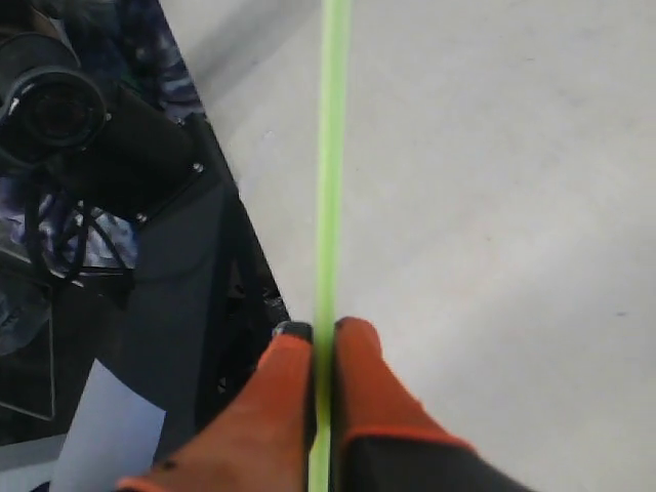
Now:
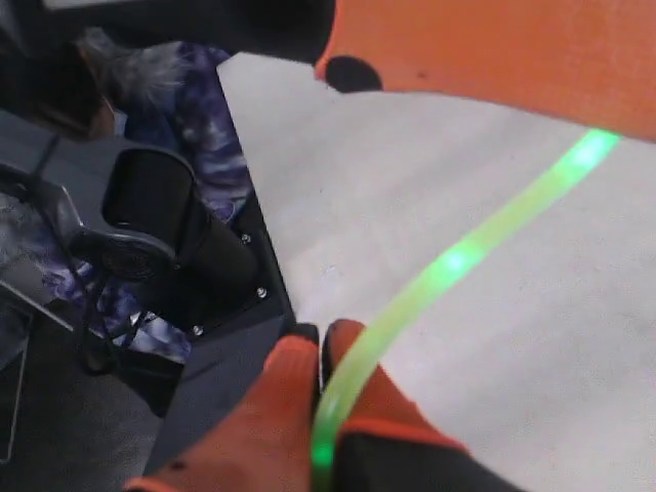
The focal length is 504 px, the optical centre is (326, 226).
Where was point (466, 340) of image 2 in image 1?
[397, 167]
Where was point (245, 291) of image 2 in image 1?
[183, 170]
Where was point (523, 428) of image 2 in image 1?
[451, 234]
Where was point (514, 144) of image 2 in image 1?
out of view
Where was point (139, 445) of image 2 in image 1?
hidden
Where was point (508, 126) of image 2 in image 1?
out of view
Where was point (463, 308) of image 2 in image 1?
[394, 137]
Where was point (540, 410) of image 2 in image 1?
[468, 213]
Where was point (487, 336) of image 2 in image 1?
[416, 158]
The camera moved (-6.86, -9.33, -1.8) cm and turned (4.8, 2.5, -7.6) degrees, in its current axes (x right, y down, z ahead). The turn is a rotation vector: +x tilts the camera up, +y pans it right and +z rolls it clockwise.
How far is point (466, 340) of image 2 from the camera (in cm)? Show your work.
In image 1: (397, 167)
Lens distortion: small
Without the rotation = (397, 167) rotated by (-4.8, -2.5, 7.6) degrees = (379, 218)
Shift in y = 218 - 340 = -122 px
Pixels from centre = 218 - 226 = -8 px
Depth = (focal length * move down - pixels from centre * move ahead) / shift = (504 * (-9.33) - (-8) * (-1.8)) / (-122) = (-4702.32 - 14.4) / (-122) = -4716.72 / (-122) = 38.7 cm
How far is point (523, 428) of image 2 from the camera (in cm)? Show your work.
In image 1: (451, 234)
Lens distortion: small
Without the rotation = (451, 234) rotated by (-4.8, -2.5, 7.6) degrees = (424, 291)
Shift in y = 291 - 428 = -137 px
Pixels from centre = 291 - 226 = 65 px
Depth = (focal length * move down - pixels from centre * move ahead) / shift = (504 * (-9.33) - 65 * (-1.8)) / (-137) = (-4702.32 - (-117)) / (-137) = -4585.32 / (-137) = 33.5 cm
